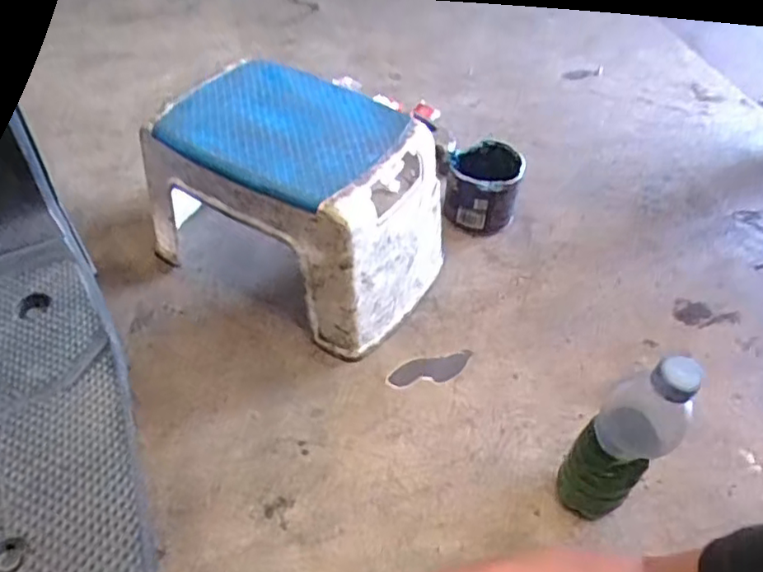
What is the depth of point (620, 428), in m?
0.497
